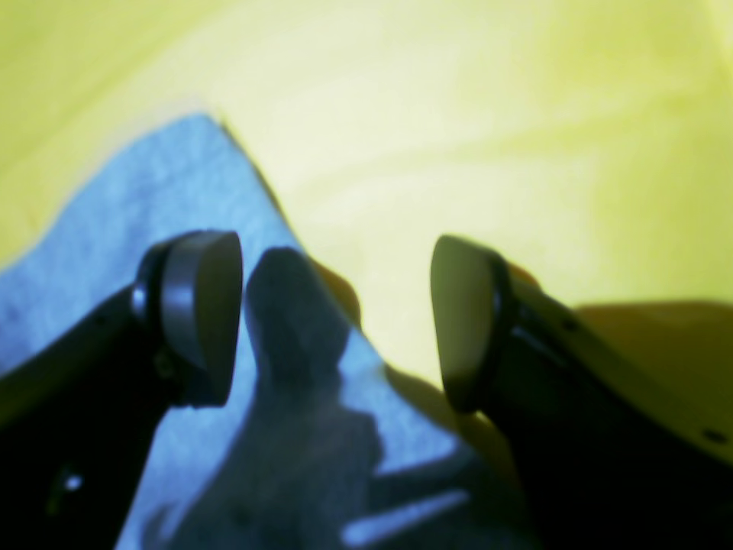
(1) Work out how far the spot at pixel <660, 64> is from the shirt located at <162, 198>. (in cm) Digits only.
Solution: 15.9
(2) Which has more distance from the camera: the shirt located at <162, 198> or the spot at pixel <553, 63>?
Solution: shirt located at <162, 198>
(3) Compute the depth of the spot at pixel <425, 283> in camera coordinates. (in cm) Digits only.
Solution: 12.0
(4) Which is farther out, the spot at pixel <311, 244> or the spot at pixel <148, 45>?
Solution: spot at pixel <148, 45>
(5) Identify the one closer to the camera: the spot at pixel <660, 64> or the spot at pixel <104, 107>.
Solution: spot at pixel <660, 64>
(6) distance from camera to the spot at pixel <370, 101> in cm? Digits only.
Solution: 13.5
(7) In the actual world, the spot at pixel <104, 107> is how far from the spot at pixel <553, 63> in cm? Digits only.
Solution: 16.8
